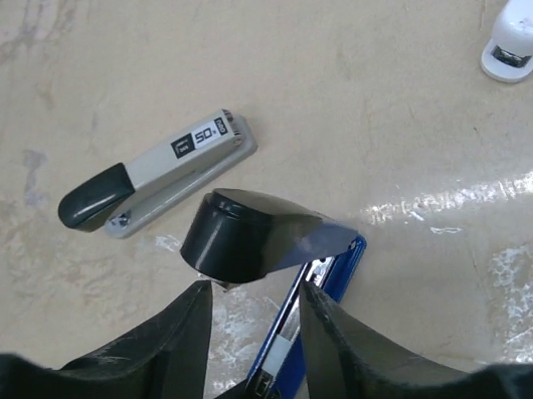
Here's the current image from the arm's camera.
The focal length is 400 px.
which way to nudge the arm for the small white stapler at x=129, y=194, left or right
Left
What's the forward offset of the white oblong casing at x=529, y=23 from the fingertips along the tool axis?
12.1 centimeters
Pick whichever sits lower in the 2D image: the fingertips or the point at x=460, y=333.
The point at x=460, y=333
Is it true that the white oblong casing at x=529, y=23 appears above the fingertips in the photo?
Yes
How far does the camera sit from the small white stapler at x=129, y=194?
27.8 centimeters
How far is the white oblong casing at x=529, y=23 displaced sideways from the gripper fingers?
13.2 centimeters right
